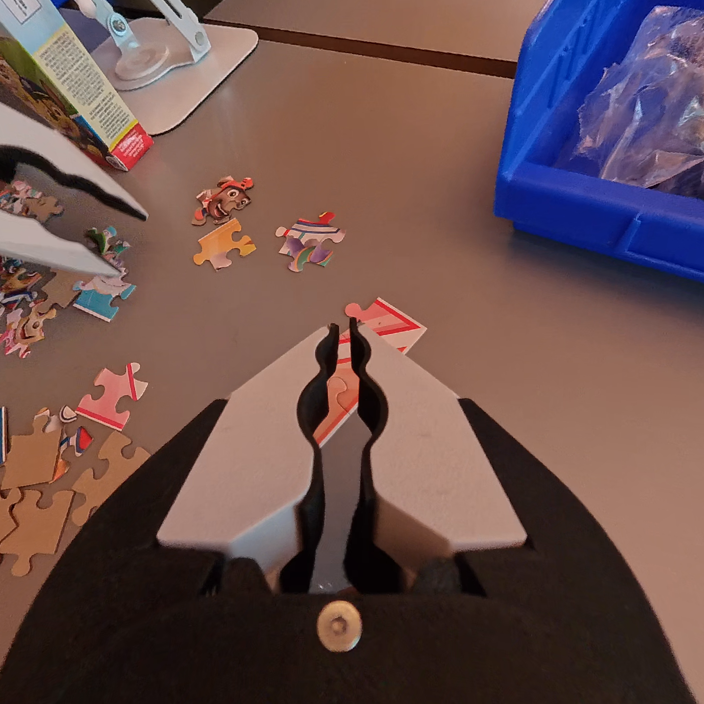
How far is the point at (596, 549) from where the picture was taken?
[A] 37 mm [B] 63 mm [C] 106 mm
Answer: B
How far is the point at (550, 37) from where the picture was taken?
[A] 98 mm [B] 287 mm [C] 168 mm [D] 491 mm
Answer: C
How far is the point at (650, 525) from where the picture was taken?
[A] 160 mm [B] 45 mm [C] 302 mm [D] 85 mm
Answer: A
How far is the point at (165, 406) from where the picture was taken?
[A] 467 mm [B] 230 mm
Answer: B
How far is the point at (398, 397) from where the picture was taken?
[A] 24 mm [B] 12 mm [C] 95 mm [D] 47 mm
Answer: C
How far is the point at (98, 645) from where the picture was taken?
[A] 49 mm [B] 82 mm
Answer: A
